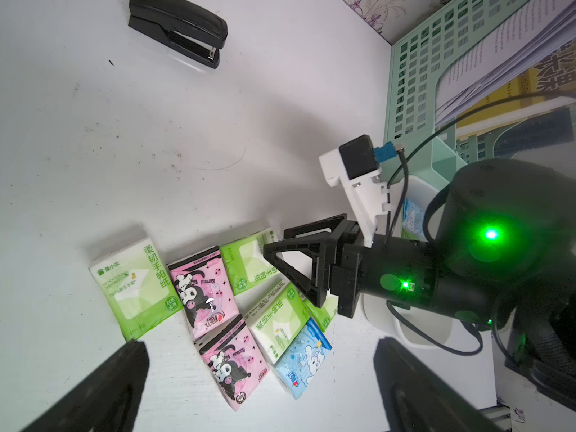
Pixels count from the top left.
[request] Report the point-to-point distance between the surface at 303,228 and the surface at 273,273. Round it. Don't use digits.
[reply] six centimetres
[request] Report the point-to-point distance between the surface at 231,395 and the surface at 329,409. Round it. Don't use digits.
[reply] seventeen centimetres
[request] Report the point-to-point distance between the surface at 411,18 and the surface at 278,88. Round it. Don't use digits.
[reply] forty-one centimetres
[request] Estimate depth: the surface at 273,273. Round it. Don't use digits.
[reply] twenty-nine centimetres
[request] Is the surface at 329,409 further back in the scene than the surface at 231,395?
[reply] yes
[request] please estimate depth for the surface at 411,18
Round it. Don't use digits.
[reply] fifty-six centimetres
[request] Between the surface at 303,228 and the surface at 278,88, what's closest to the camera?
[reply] the surface at 303,228
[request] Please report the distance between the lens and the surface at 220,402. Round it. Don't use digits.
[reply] twenty-six centimetres
